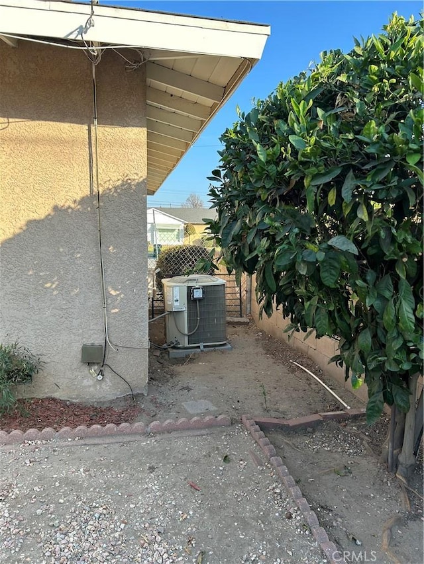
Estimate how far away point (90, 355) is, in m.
3.377
